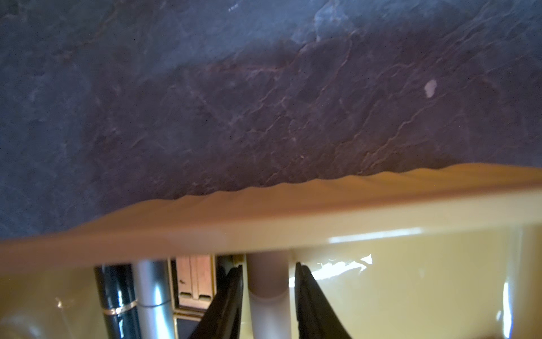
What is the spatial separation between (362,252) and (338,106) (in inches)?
2.87

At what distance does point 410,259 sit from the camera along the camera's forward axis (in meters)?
0.10

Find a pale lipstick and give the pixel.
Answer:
(268, 293)

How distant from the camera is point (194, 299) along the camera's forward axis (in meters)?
0.09

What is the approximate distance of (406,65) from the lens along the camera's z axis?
8.8 centimetres

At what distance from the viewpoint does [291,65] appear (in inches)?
3.55

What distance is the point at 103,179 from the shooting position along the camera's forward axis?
0.10m

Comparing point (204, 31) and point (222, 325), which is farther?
point (204, 31)

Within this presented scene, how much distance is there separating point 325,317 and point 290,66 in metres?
0.10

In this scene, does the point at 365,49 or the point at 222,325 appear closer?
the point at 222,325

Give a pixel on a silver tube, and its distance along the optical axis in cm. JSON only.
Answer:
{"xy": [152, 293], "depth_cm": 8.6}

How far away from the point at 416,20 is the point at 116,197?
0.17 metres

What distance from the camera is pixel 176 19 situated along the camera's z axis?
0.09 m

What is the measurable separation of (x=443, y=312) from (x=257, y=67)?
0.16 meters

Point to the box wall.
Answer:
[293, 217]

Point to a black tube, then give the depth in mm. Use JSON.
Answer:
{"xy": [117, 293], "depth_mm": 89}

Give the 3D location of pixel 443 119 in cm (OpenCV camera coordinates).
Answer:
(8.4, -2.2, 9.1)

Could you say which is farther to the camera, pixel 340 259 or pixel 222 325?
pixel 340 259

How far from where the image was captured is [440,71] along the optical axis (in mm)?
88

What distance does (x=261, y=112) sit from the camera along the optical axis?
9.5 centimetres

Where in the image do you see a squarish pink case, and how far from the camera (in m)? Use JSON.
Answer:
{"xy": [195, 279], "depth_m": 0.083}

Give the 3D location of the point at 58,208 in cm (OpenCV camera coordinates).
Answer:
(-12.2, 2.2, 11.0)
